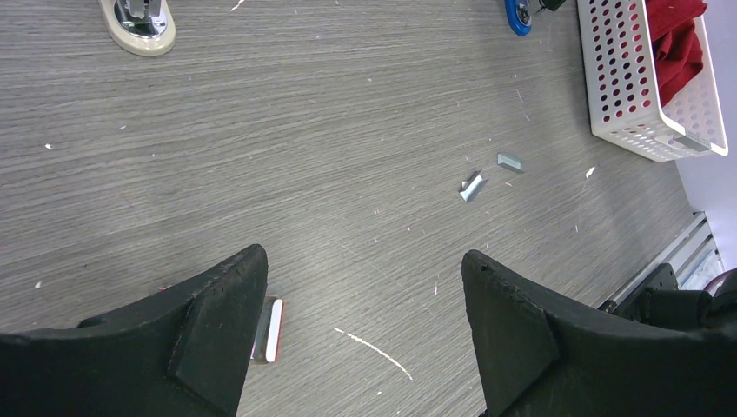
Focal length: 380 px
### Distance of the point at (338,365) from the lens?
Roughly 26.2 centimeters from the viewpoint.

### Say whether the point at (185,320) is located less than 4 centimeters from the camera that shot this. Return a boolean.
false

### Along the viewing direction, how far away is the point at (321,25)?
I'd say 30.4 centimeters.

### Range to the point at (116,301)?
20.3 centimeters, roughly.

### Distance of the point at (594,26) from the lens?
Its depth is about 51.2 centimeters.

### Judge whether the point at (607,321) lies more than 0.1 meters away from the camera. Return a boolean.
false

